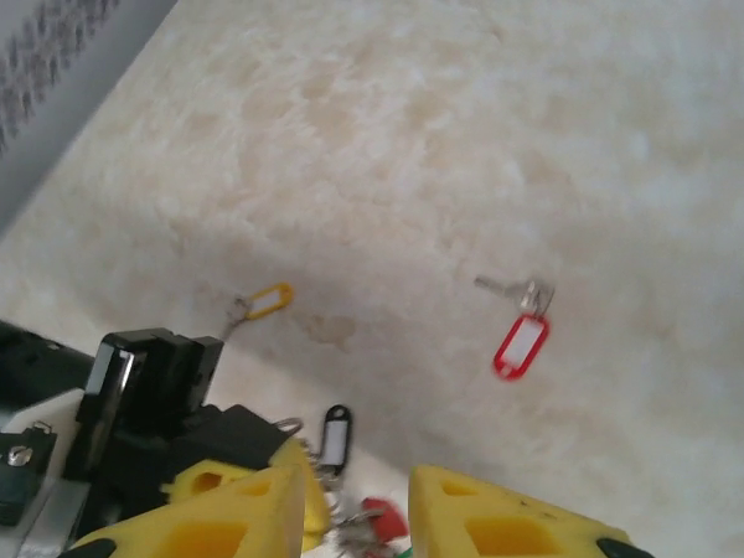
[request] Which way would a fan aimed from the yellow-tagged key located at (263, 301) at the red-tagged key located at (521, 344) push the air, left or right as seen by the camera?
[reply] right
[request] If a divider were set up midway between the red-tagged key located at (521, 344) and the yellow-tagged key located at (263, 301), which compartment would the yellow-tagged key located at (263, 301) end up in, from the camera's view: left or right?
[reply] left
